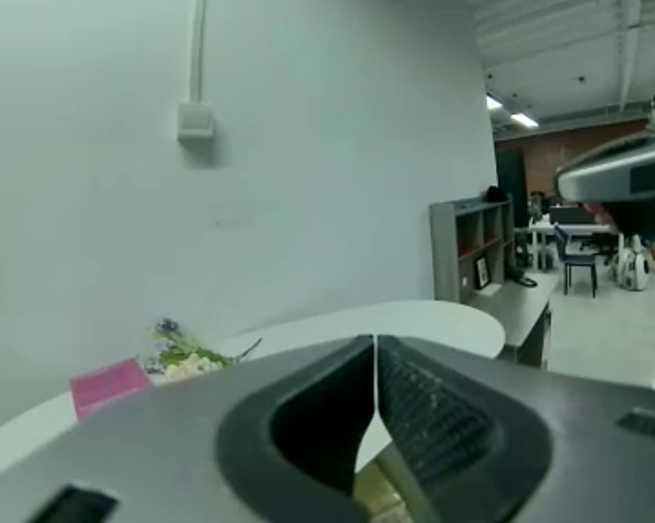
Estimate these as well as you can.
<question>Is it the case that the spot at pixel (243, 57) is closer to the camera than the spot at pixel (593, 279)? (yes/no)</question>
<answer>Yes</answer>
<question>Is it the case that the spot at pixel (619, 126) is closer to the camera than the spot at pixel (353, 177)? (yes/no)</question>
<answer>No</answer>
<question>Is it the case that the spot at pixel (176, 70) is closer to the camera than the spot at pixel (626, 268)? (yes/no)</question>
<answer>Yes</answer>
<question>Tell me the distance from the viewpoint to the spot at pixel (230, 44). I need it in cm. Tell me briefly.</question>
<answer>Relative to the camera, the spot at pixel (230, 44) sits at a depth of 63.3cm.</answer>
<question>How far does the spot at pixel (619, 126) sit from the spot at pixel (353, 177)? I need it in cm. Tell me briefly.</question>
<answer>The distance separating the spot at pixel (353, 177) and the spot at pixel (619, 126) is roughly 625.2cm.</answer>
<question>Length of the straight line joining the spot at pixel (593, 279) and the spot at pixel (243, 57)? I need it in cm. Tell me briefly.</question>
<answer>The distance of the spot at pixel (593, 279) from the spot at pixel (243, 57) is about 386.6cm.</answer>
